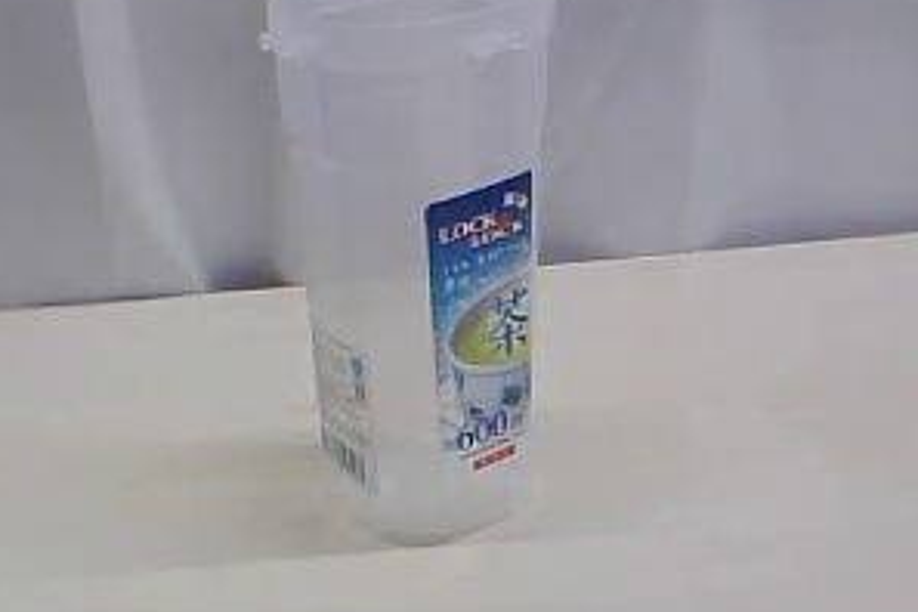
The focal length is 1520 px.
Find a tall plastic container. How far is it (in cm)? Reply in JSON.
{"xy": [409, 57], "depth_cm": 40.7}
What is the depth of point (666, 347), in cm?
60.6
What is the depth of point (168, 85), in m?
0.63
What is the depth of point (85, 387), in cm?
61.5
